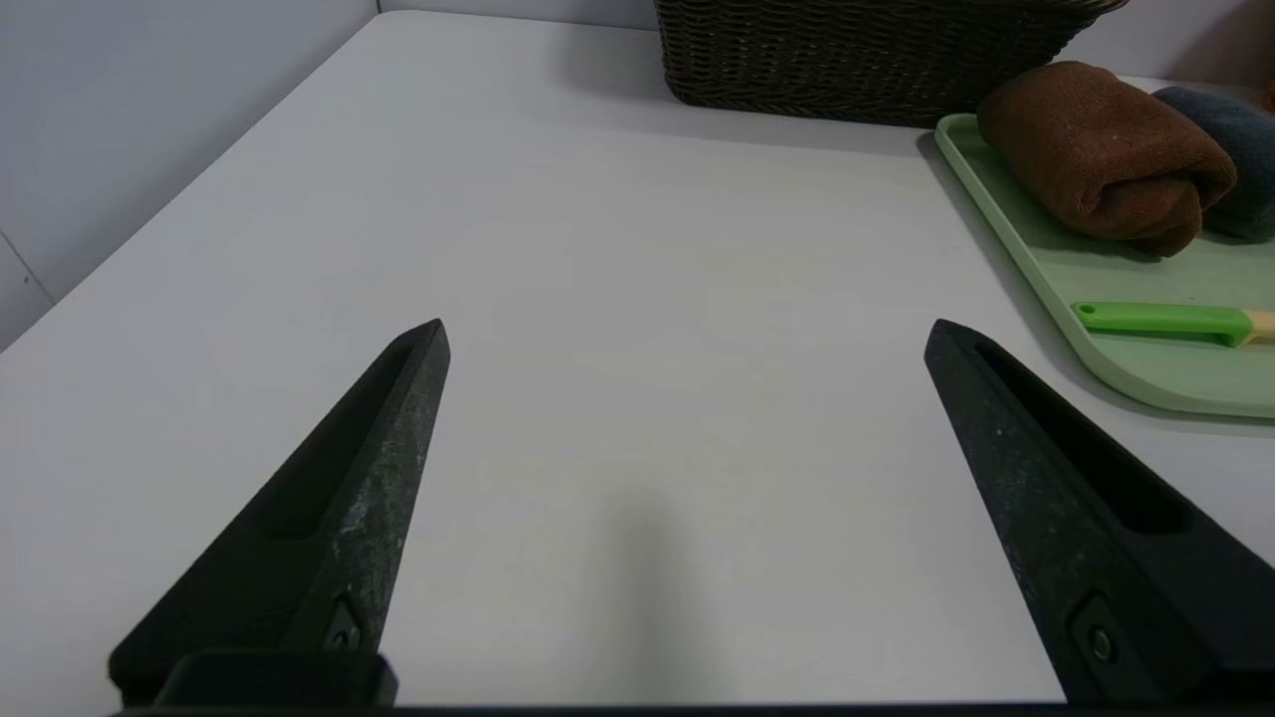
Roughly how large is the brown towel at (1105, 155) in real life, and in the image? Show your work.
Actual span ≈ 13.7 cm
Edge pixels: (1009, 82), (1200, 228)
Span in the image = √((1200 - 1009)² + (228 - 82)²) = 240 px
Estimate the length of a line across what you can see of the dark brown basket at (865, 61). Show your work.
Actual span ≈ 23.6 cm
Edge pixels: (664, 63), (1043, 63)
Span in the image = 1043 - 664 = 379 px
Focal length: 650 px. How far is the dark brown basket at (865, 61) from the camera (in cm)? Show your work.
Distance = focal length · actual span / span in the image = 650 · 23.6 / 379 = 40.5 cm
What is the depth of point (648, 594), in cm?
19.3
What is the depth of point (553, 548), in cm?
20.2
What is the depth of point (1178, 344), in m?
0.288
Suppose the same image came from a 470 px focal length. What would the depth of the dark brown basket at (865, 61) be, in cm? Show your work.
Distance = focal length · actual span / span in the image = 470 · 23.6 / 379 = 29.3 cm
